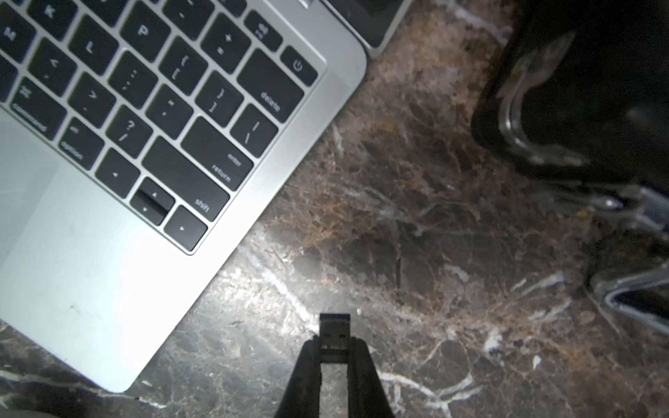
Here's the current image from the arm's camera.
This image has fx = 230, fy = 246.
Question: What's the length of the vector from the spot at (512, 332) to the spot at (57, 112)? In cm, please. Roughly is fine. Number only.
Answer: 25

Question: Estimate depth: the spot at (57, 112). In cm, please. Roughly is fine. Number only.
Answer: 10

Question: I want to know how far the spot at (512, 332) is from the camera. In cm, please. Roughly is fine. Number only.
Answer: 13

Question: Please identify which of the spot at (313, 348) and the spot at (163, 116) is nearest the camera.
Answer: spot at (313, 348)

